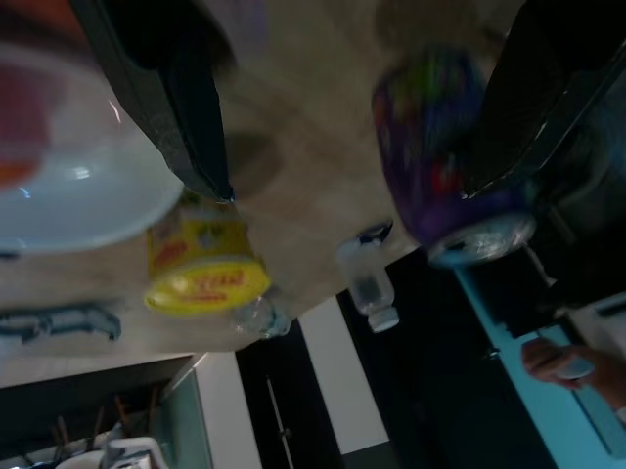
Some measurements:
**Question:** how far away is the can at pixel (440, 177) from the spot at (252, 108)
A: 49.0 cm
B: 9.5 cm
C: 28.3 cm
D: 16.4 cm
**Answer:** D

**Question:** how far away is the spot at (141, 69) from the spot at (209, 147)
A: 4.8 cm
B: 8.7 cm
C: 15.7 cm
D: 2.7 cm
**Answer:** D

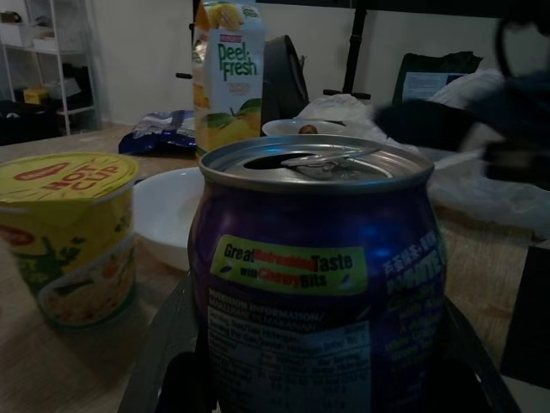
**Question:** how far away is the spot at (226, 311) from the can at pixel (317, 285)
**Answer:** 1.7 cm.

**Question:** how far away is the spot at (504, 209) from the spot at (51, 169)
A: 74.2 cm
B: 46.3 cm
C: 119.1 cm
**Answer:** B

